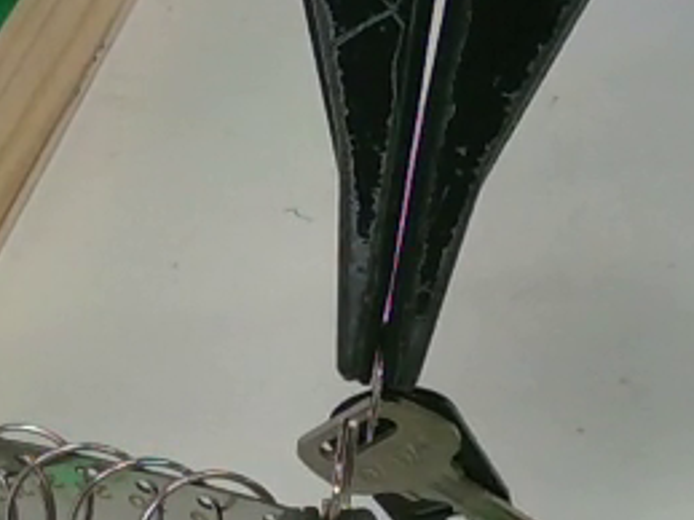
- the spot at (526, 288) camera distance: 356 mm
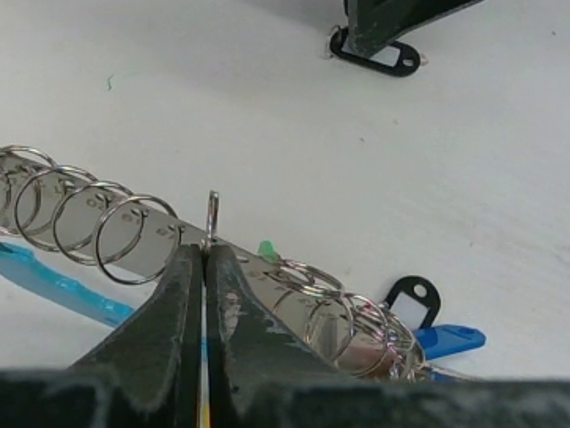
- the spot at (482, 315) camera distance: 280 mm
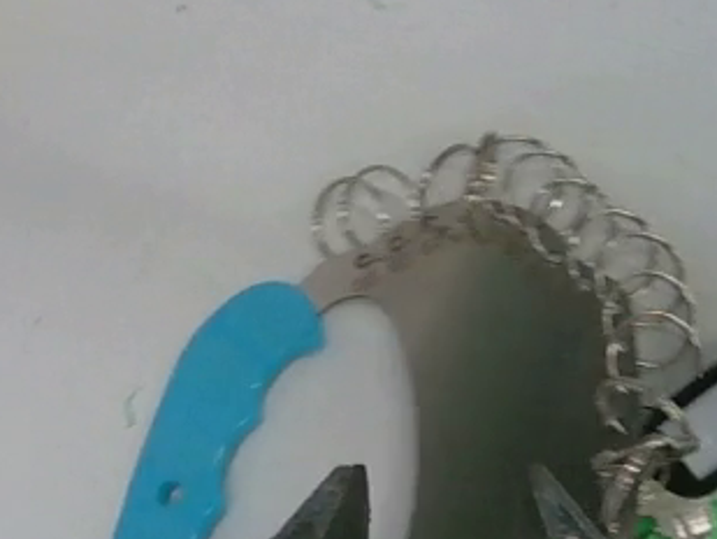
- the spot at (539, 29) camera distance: 249 mm
